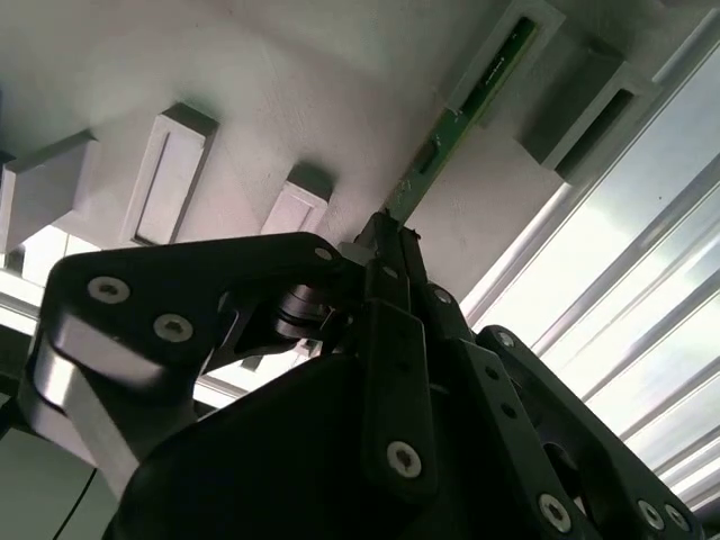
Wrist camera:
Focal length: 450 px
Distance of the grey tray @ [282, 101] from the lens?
154 mm
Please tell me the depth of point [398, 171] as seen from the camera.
165 mm
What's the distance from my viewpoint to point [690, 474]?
258 mm
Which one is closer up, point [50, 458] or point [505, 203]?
point [505, 203]
